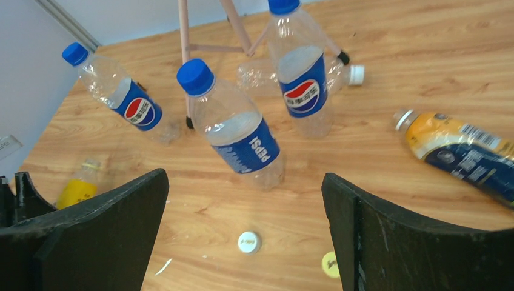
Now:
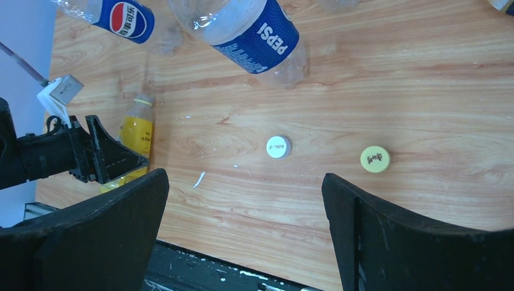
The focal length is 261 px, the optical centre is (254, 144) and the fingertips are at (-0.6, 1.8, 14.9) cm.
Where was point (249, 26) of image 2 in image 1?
[244, 137]
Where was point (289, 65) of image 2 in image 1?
[268, 171]
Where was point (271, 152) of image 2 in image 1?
[242, 246]
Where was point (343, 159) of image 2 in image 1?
[306, 262]
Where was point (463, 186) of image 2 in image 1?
out of view
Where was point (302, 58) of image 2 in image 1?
[280, 168]
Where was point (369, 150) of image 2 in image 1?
[329, 255]
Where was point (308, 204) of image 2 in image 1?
out of view
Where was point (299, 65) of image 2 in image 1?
[276, 173]
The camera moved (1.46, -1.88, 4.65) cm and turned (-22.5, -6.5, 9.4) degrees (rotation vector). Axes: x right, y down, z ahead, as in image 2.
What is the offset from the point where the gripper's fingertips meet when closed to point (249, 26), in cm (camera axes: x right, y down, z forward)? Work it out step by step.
Match in image 1: (244, 137)
Lens distortion: small
Without the rotation = (244, 137) rotated by (22.5, 6.5, -9.4) degrees = (264, 27)
Shift in x = 264 - 249 = 15 px
Pixels from centre = 264 - 254 = 10 px
Depth = (focal length * move right - pixels from centre * move ahead) / shift = (261 * 1.46 - 10 * 4.65) / 15 = (381.06 - 46.5) / 15 = 334.56 / 15 = 22.3 cm
Right of the camera = (x - centre x) * depth / focal length = (249 - 254) * 22.3 / 261 = -0.4 cm
Down from the camera = (y - centre y) * depth / focal length = (26 - 144) * 22.3 / 261 = -10.1 cm
From the fingertips = (right, down, depth) - fingertips = (-0.4, -10.1, 22.3) - (-0.6, 1.8, 14.9) = (0.2, -11.9, 7.4) cm
Between the fingers? no
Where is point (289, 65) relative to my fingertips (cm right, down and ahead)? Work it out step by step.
Match in image 1: (268, 171)
Lens distortion: small
Without the rotation = (268, 171) rotated by (22.5, 6.5, -9.4) degrees = (295, 61)
Shift in x = 295 - 289 = 6 px, too small to triangulate
Depth ≈ 29.6 cm
Right of the camera = (x - centre x) * depth / focal length = (289 - 254) * 29.6 / 261 = 4.0 cm
Down from the camera = (y - centre y) * depth / focal length = (65 - 144) * 29.6 / 261 = -9.0 cm
From the fingertips = (right, down, depth) - fingertips = (4.0, -9.0, 29.6) - (-0.6, 1.8, 14.9) = (4.6, -10.8, 14.7) cm
Between the fingers? no
